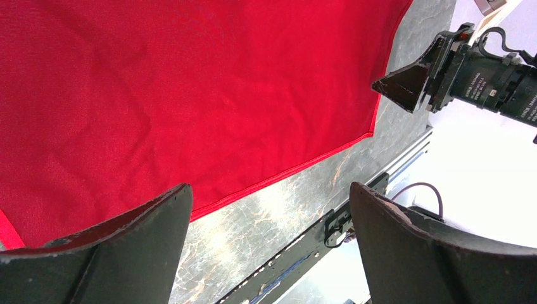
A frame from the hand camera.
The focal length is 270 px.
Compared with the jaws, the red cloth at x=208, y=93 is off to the left.
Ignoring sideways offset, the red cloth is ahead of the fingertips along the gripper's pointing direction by twelve centimetres.
